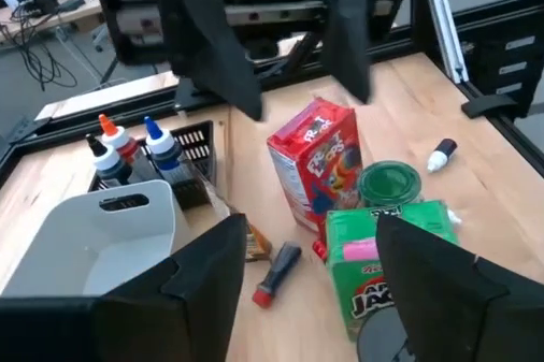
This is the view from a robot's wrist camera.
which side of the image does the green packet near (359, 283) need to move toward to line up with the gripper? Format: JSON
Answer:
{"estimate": "left"}
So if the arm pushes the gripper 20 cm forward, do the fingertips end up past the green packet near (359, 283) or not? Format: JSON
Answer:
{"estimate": true}
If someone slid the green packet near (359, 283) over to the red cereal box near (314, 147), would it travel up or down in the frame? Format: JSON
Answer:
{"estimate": "up"}
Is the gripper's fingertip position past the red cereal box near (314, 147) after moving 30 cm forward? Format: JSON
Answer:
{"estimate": true}
